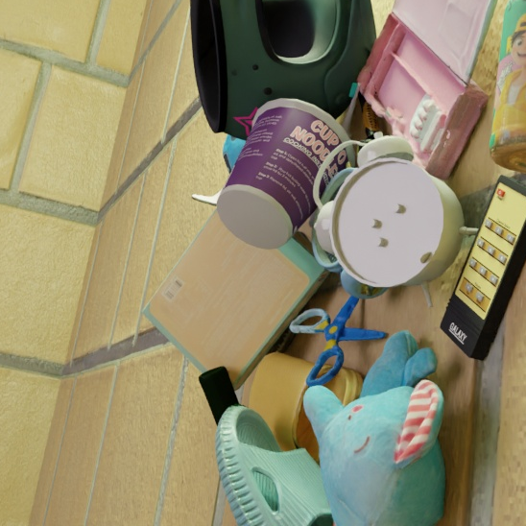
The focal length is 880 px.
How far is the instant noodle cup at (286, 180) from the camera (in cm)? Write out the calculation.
Endpoints: (326, 111), (229, 231)
Physical span: about 16.0 cm
Span in pixels = sqrt((326 - 229)^2 + (231 - 111)^2) = 154 px
Depth = focal length * physical span / span in pixels = 880 * 16.0 / 154 = 91.4 cm
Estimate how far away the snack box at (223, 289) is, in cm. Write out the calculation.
Endpoints: (297, 239), (199, 371)
Physical span: about 18.6 cm
Span in pixels = sqrt((297 - 199)^2 + (371 - 239)^2) = 164 px
Depth = focal length * physical span / span in pixels = 880 * 18.6 / 164 = 99.8 cm
